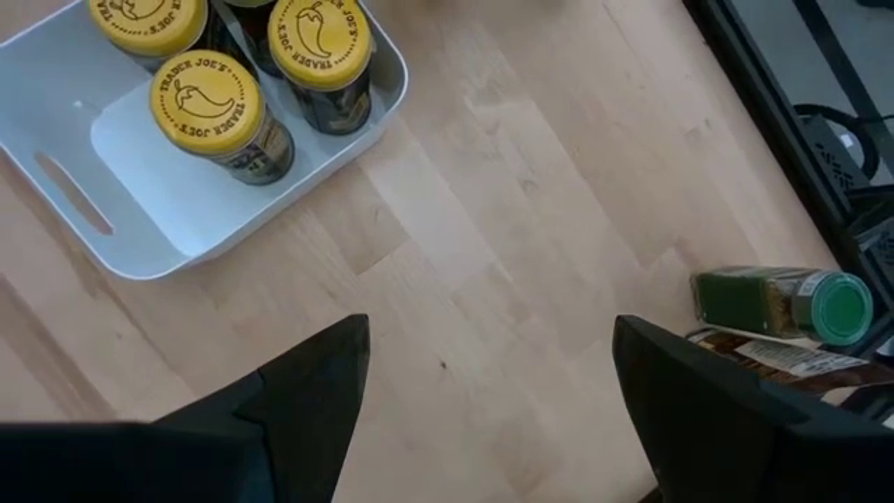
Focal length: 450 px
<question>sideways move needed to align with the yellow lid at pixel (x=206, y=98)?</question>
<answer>Roughly 4.9 in left.</answer>
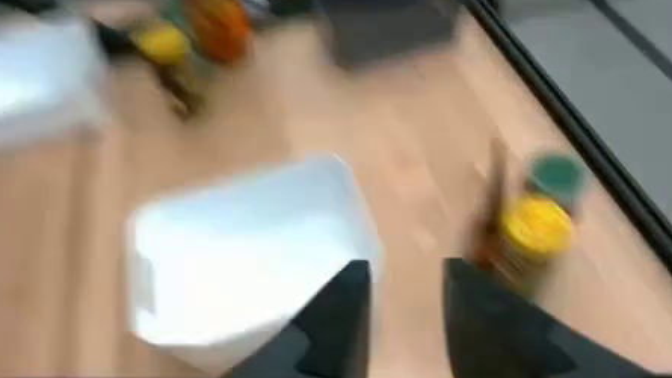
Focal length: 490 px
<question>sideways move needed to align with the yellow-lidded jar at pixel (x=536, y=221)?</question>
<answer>Roughly 4.7 in right.</answer>
